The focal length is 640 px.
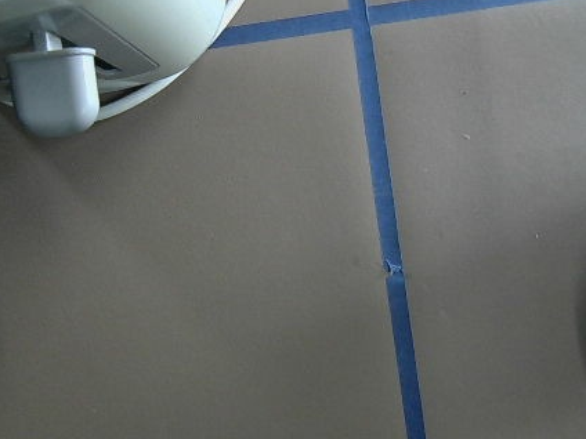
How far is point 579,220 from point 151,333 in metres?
0.232

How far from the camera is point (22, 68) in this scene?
0.664ft

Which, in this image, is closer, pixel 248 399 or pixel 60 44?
pixel 60 44

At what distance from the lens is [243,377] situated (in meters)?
0.343

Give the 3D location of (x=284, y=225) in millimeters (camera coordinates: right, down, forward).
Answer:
(-5, 3, 338)

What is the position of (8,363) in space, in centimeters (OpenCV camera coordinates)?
(-15.2, 7.7, 34.7)

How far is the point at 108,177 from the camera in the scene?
340mm

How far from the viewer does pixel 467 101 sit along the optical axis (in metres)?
0.330

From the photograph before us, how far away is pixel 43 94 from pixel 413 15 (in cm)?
20.0

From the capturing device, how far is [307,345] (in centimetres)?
34.1

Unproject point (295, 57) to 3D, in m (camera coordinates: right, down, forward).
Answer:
(0.001, -0.084, 0.332)

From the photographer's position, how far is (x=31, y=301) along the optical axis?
34.5 cm

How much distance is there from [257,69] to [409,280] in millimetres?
136

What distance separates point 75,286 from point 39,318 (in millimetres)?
26

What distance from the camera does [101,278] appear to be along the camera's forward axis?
1.125 feet

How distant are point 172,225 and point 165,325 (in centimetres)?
5.3

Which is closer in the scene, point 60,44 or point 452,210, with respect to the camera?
point 60,44

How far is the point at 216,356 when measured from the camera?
0.343m

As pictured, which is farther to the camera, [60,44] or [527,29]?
[527,29]

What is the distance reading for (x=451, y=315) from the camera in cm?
33.7

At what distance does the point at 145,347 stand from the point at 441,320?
0.515 feet
